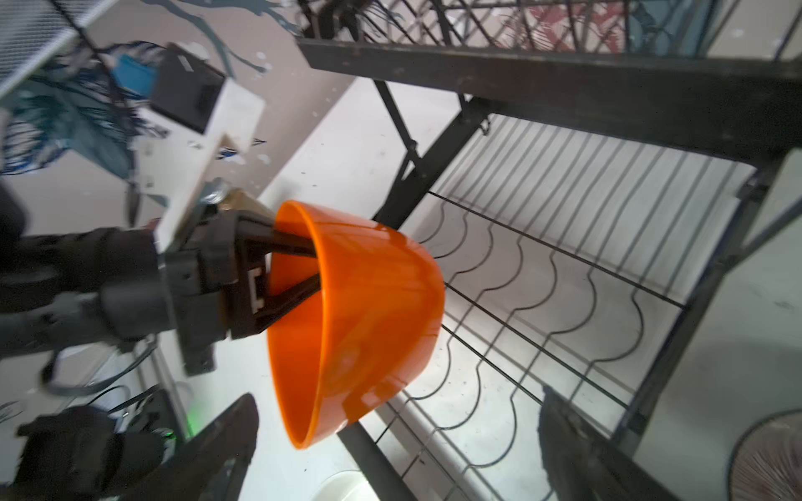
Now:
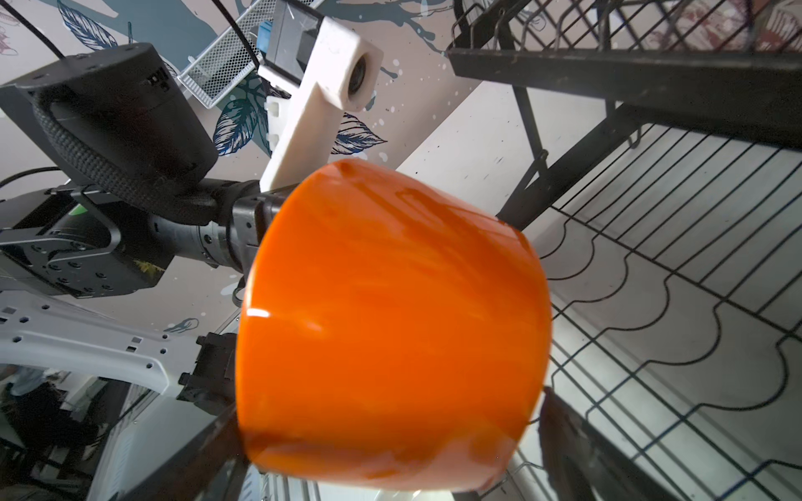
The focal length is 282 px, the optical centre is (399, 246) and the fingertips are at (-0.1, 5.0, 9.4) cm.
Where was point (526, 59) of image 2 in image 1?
[363, 48]
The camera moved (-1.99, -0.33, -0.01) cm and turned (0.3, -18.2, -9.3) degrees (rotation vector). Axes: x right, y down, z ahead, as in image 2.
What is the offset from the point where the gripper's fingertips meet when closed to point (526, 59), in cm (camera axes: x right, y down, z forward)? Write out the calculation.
Same point in image 1: (363, 48)
Lens distortion: small
With the camera's turn undone = (363, 48) rotated by (-0.3, 18.2, 9.3) degrees = (487, 49)
Disparity in x = 487 − 526 = -39 px
Pixels from centre = 487 − 399 = 88 px
Depth = (focal length × move right − pixels from centre × move ahead) ÷ disparity = (282 × (-1.99) − 88 × (-0.01)) ÷ (-39) = (-561.18 − (-0.88)) ÷ (-39) = -560.3 ÷ (-39) = 14.4 cm
Right of the camera ≈ 6.5 cm
Down from the camera ≈ -8.9 cm
From the fingertips = (right, down, depth) − fingertips = (6.5, -8.9, 14.4) − (-0.1, 5.0, 9.4) = (6.6, -13.9, 5.0) cm
If I closed now, would that point be between the fingertips? no
